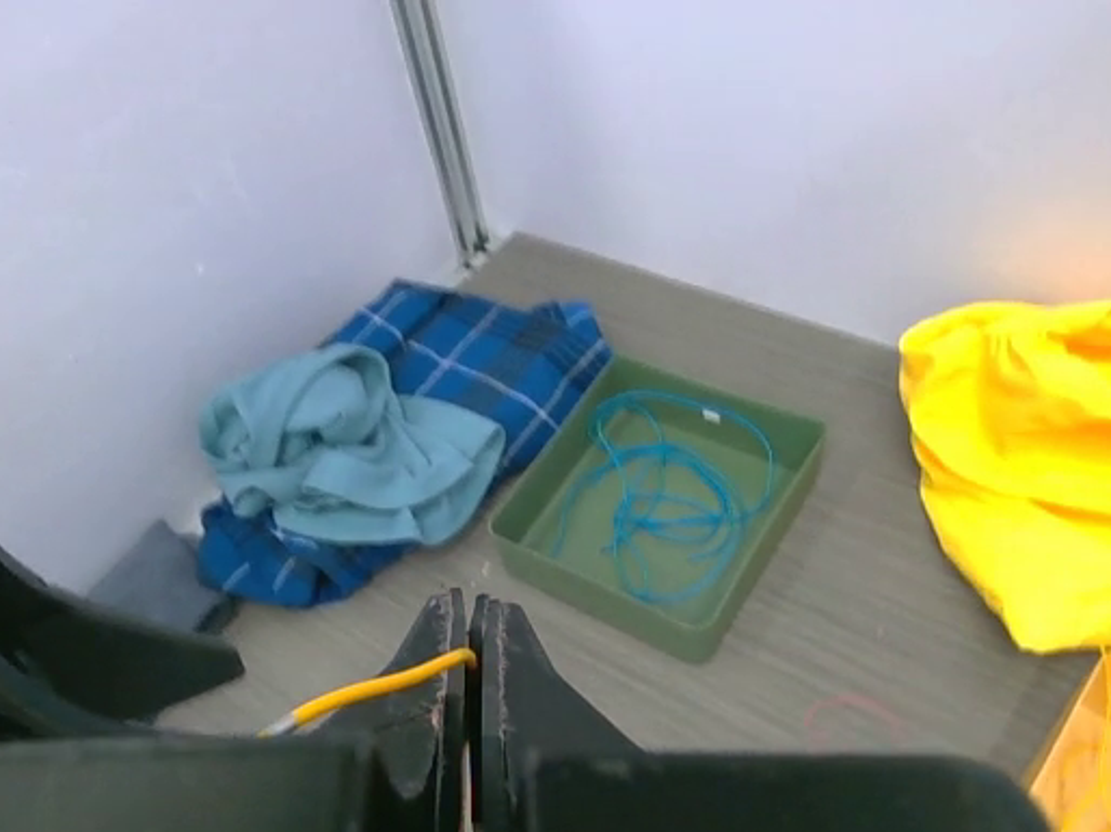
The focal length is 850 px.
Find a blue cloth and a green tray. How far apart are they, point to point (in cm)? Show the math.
Blue cloth: at (312, 441), depth ≈ 67.5 cm
Green tray: at (658, 627), depth ≈ 58.1 cm
Offset in the image plane ≈ 29.1 cm
Depth offset = 67.5 - 58.1 = 9.4 cm
Distance = √(offset in the image plane² + depth offset²) = √(29.1² + 9.4²) = 30.6 cm
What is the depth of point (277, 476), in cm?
66.5
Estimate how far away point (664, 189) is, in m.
0.766
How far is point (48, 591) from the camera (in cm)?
31.2
